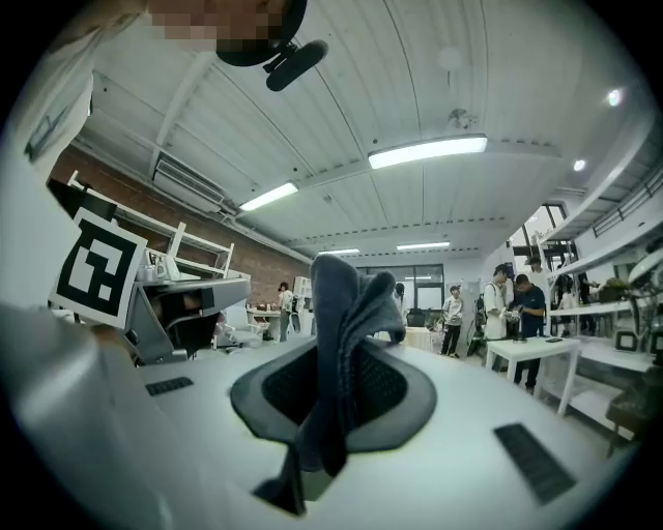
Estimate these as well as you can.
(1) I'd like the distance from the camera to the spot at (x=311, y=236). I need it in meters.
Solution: 4.401 meters
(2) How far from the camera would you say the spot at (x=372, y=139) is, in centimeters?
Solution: 150.7 centimeters
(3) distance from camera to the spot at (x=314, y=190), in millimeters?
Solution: 2521 millimeters
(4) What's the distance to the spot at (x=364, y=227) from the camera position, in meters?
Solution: 3.597 meters
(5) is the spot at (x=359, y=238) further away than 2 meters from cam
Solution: yes
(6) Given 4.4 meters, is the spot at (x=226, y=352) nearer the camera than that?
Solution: yes
